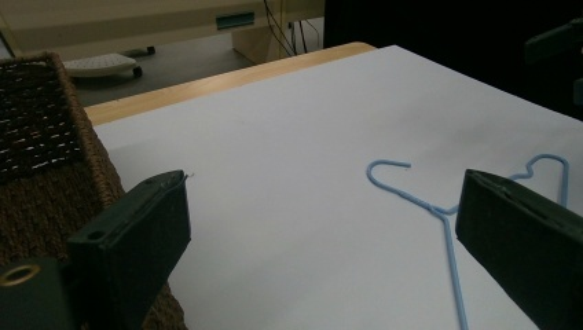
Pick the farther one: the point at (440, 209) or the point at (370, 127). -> The point at (370, 127).
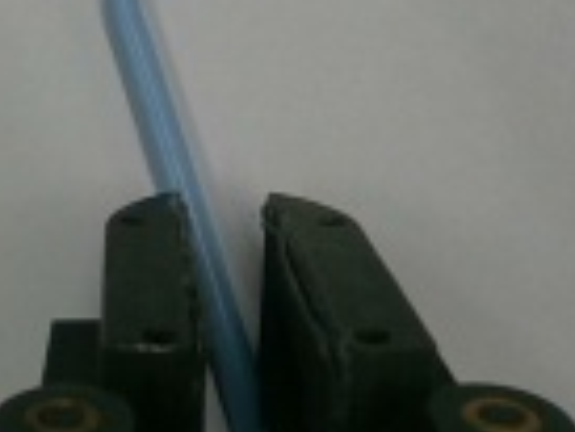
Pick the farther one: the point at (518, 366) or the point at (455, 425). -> The point at (518, 366).
